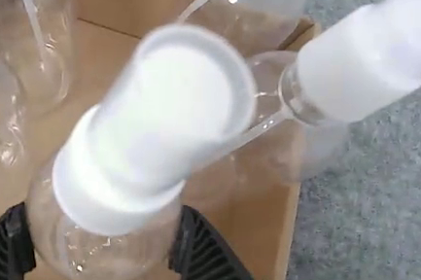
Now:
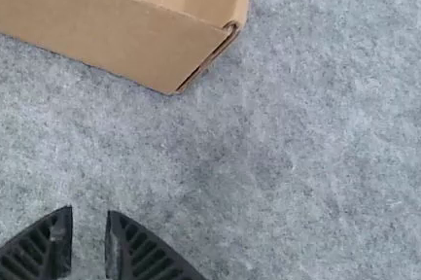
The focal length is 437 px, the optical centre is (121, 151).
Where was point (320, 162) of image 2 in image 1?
out of view
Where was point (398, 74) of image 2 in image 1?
out of view
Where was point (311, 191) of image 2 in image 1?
out of view
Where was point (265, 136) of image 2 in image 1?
out of view
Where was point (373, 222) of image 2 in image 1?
out of view
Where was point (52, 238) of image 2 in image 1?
on the gripper
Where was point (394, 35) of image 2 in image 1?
out of view
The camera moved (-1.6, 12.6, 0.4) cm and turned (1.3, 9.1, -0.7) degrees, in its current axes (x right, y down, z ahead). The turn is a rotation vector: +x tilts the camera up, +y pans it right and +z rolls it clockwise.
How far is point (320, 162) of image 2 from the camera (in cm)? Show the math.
Match in image 1: out of view, so can't triangulate
Depth by eye ≈ 20.0 cm
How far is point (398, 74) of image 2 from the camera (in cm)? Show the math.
Match in image 1: out of view, so can't triangulate
Depth by eye ≈ 22.8 cm
